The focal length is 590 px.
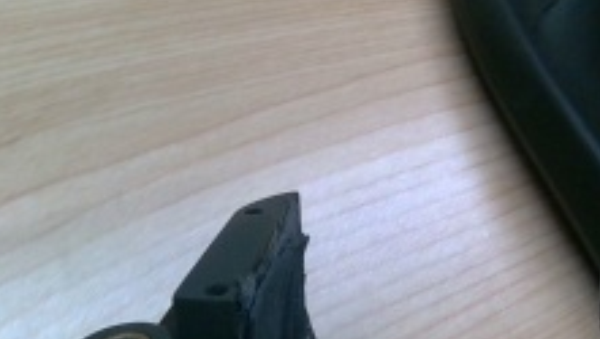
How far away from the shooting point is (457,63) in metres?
0.186

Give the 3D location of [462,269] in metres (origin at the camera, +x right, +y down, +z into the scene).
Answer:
(0.044, 0.027, 0.153)

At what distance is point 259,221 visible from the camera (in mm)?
95

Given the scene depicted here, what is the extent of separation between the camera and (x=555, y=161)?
15.5 centimetres

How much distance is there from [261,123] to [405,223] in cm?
4.7

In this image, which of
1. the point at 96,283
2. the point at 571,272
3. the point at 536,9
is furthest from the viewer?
the point at 536,9

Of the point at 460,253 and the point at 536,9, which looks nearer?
the point at 460,253

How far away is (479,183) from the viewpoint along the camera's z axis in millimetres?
167

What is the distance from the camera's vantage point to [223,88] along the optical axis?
6.56 inches

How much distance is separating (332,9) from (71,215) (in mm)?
96

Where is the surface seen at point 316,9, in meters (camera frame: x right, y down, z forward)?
(0.006, -0.048, 0.185)

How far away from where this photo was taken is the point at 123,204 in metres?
0.146

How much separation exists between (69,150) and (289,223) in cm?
7.6

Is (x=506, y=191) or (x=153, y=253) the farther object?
(x=506, y=191)

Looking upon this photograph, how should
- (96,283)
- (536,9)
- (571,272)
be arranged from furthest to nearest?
(536,9), (571,272), (96,283)

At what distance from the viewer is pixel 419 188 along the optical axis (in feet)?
0.532

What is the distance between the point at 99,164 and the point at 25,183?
0.016 metres

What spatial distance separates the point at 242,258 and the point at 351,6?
12.5 centimetres

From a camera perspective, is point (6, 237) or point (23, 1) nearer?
point (6, 237)

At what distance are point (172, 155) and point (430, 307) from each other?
0.247 feet

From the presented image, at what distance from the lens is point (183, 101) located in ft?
0.532

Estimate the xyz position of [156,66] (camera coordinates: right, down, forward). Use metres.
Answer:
(-0.037, -0.026, 0.166)

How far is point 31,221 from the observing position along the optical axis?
0.141 m
